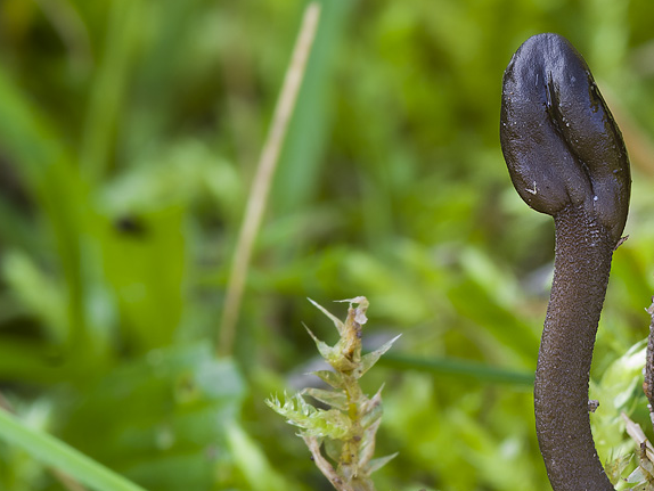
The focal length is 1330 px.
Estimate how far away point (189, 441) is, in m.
0.163
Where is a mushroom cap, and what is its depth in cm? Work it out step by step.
Pixel: (562, 134)
Opposite edges: (525, 41), (614, 239)
Span in the image = √((614 - 525)² + (239 - 41)²) = 217 px
Actual span ≈ 1.8 cm
Depth = focal length · actual span / span in the image = 1330 · 1.8 / 217 = 11.0 cm
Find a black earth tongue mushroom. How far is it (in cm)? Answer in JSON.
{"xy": [587, 239], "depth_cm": 11.0}
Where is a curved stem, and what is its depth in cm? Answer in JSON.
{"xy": [572, 387], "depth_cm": 11.3}
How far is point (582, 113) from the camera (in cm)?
10.7
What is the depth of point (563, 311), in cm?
11.1
